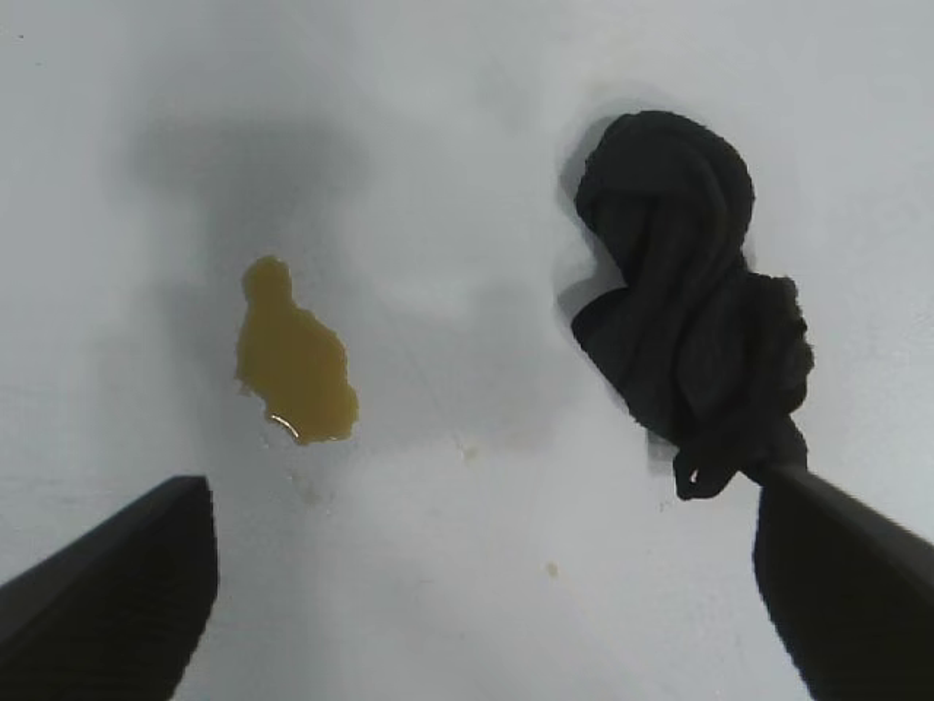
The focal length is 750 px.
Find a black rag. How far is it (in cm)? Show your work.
Location: (702, 346)
Edge pixels: (609, 128), (753, 478)
Size in pixels = √((753 − 609)² + (478 − 128)²) = 378 px
Physical size ≈ 12.0 cm
Depth = focal length × physical size ÷ size in pixels = 750 × 12.0 ÷ 378 = 23.8 cm
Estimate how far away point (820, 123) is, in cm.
25.2
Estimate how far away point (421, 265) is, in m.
0.282
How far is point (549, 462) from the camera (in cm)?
27.1
